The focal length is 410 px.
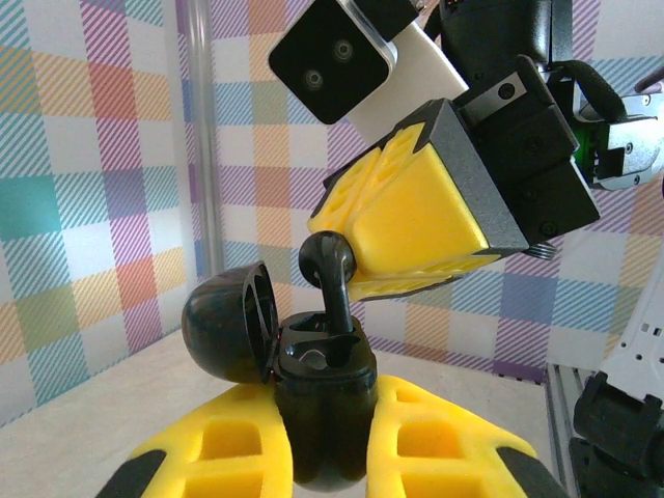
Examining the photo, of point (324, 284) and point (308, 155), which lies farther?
point (308, 155)

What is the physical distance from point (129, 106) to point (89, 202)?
0.645ft

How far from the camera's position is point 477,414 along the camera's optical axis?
0.604 m

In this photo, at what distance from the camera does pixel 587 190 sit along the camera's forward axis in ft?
0.482

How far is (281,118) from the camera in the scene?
0.849m

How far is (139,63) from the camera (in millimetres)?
756

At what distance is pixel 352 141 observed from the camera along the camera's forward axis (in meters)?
0.802

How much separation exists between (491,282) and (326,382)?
2.459 ft

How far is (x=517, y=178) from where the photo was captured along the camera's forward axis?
15.5 cm

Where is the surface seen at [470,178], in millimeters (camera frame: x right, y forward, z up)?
(44, 125, 22)

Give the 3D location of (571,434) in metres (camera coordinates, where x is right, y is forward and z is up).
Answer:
(0.342, 0.562, -0.256)

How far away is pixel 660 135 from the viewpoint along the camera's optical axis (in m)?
0.243

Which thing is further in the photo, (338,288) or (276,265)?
(276,265)

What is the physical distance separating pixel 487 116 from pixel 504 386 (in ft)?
2.067

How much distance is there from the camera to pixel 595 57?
0.610 m

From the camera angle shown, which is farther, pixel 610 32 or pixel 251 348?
pixel 610 32

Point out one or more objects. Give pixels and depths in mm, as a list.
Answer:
- black charging case (322, 415): 73 mm
- black stemmed earbud (330, 275): 99 mm
